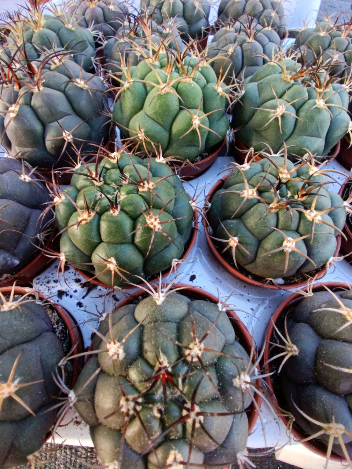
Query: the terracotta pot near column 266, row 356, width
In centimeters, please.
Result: Just about 10.1 centimeters.
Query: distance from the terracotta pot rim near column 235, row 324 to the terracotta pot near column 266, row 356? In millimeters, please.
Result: They're about 30 millimeters apart.
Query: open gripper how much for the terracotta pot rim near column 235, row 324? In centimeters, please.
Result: I'd put it at 10.0 centimeters.
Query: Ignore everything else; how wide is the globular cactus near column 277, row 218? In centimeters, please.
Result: Roughly 8.8 centimeters.
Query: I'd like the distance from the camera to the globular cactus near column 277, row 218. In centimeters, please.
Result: I'd estimate 22.7 centimeters.
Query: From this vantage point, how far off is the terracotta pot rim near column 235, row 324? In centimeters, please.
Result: Its depth is about 23.4 centimeters.
